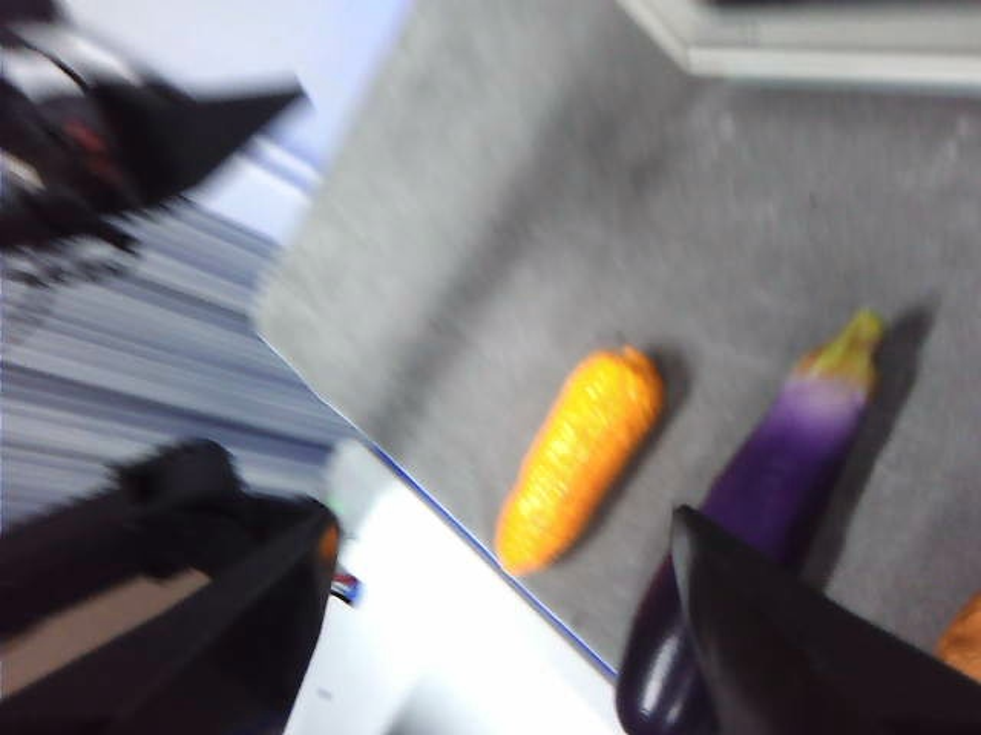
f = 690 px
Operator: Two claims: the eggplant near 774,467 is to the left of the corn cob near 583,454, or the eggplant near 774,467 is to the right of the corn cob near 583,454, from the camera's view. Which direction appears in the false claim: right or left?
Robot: Left.
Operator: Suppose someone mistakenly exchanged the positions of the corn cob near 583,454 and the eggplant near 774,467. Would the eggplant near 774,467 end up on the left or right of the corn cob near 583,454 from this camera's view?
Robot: Left.
